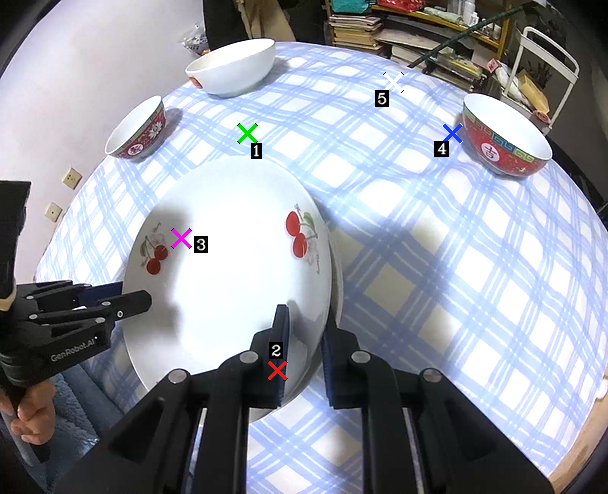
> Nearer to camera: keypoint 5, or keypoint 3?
Keypoint 3
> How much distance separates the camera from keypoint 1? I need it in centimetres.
23.0 cm
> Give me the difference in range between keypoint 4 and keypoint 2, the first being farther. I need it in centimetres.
12.1 cm
